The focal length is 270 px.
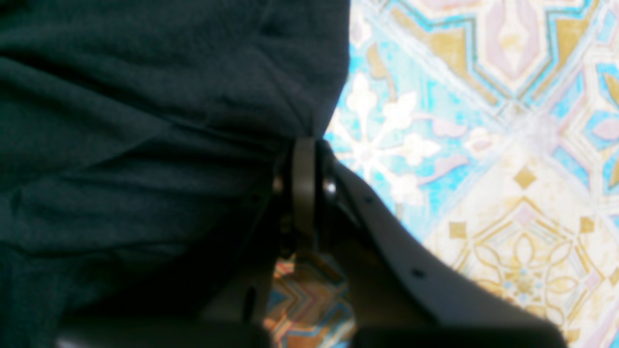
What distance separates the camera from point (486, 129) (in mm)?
109

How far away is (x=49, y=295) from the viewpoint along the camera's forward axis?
128 millimetres

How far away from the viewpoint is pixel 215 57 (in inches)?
4.27

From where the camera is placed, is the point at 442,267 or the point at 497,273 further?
the point at 497,273

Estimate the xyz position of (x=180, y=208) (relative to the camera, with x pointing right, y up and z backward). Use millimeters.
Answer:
(-57, -15, -117)

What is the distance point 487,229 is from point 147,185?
0.15 meters

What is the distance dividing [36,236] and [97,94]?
0.07m

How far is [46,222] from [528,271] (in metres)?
0.22

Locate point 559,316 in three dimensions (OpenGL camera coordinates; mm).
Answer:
(109, -62, -114)

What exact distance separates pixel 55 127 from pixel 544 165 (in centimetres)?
21.1

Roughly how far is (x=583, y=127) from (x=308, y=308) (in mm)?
140

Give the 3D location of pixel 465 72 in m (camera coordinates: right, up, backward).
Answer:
(0.064, 0.041, -0.108)

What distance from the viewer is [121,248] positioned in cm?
12.1

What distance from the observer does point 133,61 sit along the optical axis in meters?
0.11

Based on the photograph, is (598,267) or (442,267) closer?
(442,267)

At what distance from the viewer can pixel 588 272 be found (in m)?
0.11

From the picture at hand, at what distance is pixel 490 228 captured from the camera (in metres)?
0.11

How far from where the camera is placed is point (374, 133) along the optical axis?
114 mm

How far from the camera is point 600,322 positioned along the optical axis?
112mm

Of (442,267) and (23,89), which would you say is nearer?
(442,267)
